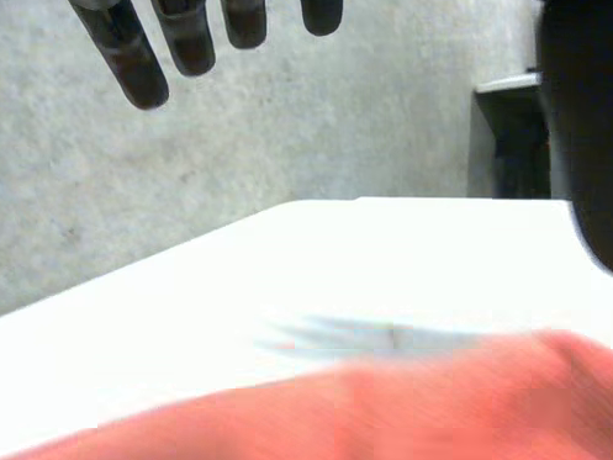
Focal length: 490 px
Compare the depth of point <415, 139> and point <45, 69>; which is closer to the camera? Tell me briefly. Point <45, 69>, I think.
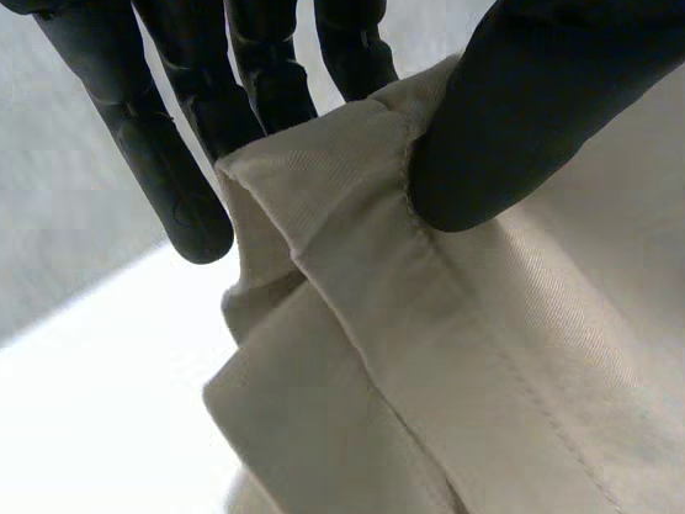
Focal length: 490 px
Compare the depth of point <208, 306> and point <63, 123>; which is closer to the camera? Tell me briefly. Point <208, 306>, I think.
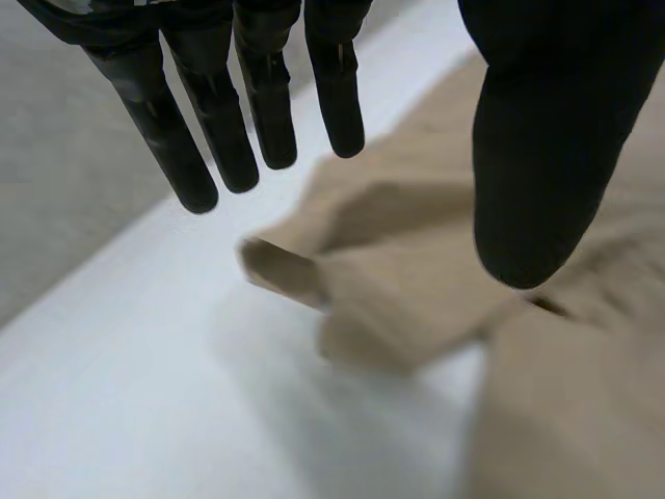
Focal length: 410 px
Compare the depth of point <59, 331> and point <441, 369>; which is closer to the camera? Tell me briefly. Point <441, 369>, I think.
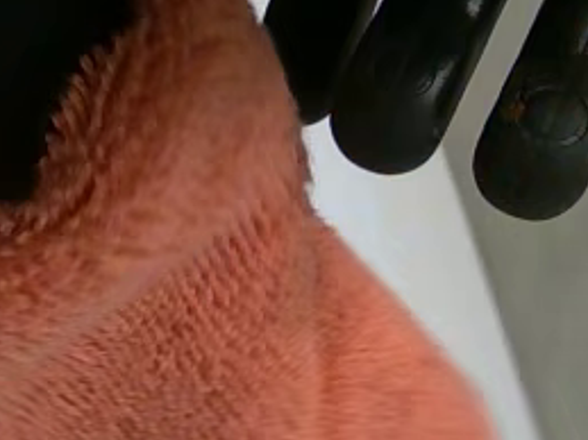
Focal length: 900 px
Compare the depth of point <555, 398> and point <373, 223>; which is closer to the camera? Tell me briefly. Point <373, 223>, I think.
